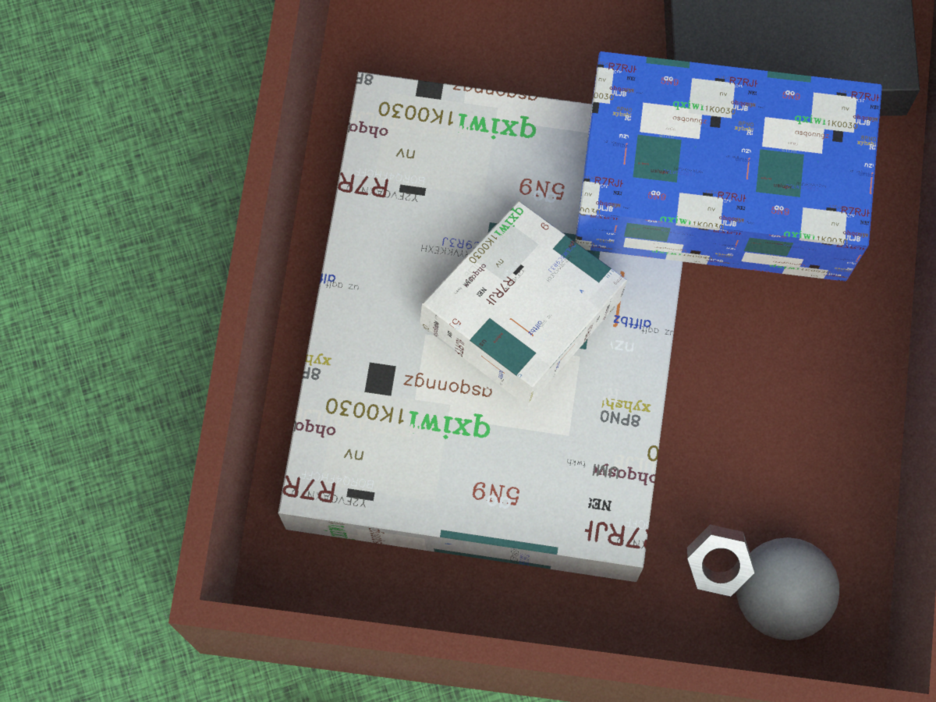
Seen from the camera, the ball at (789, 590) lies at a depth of 107.3 centimeters.
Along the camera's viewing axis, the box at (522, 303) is 108.6 centimeters out.
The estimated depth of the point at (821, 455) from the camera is 115.1 centimeters.
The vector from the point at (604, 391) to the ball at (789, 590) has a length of 15.0 centimeters.
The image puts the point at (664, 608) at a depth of 112.7 centimeters.
